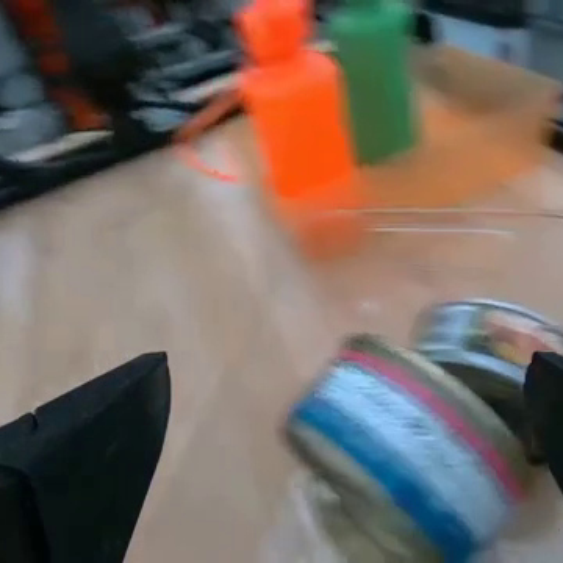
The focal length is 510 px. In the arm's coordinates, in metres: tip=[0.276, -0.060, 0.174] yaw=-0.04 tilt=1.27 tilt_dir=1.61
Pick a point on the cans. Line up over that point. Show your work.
Cans: at (412, 430)
Going straight down, the gripper lands at: (389, 519)
Offset right in the image ≈ 0.012 m
Offset up in the image ≈ 0.020 m
Image right, in the arm's axes = (cos(yaw), sin(yaw)) = (cos(-0.04), sin(-0.04)) = (0.999, -0.040)
Image up, in the arm's axes = (-sin(yaw), cos(yaw)) = (0.040, 0.999)
Move = offset right * image right + offset up * image up = 0.012 * (0.999, -0.040) + 0.020 * (0.040, 0.999) = (0.013, 0.019) m
Goal = tip + move = (0.276, -0.060) + (0.013, 0.019) = (0.289, -0.041) m
Length of the move = sqrt(0.013^2 + 0.019^2) = 0.023 m
Lined up already (within 0.02 m)? 0.023 >= 0.02, so no
